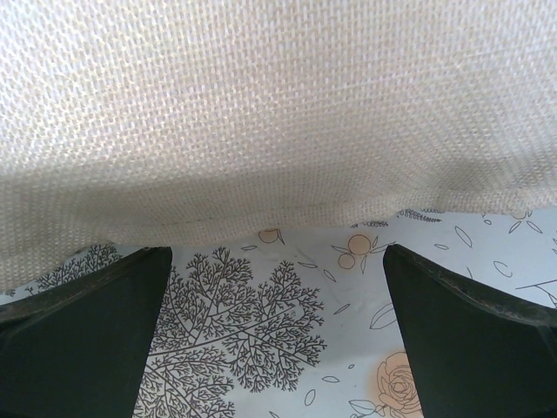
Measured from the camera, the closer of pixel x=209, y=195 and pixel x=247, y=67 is pixel x=247, y=67.
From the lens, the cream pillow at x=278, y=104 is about 3.0 in away.
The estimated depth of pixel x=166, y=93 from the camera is 3.0 in.
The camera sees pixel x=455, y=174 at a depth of 3.9 in.
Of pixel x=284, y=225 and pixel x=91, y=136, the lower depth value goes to pixel x=91, y=136.
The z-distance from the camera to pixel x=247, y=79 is 2.9 in.
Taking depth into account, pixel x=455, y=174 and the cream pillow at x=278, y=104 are 2.2 in apart.
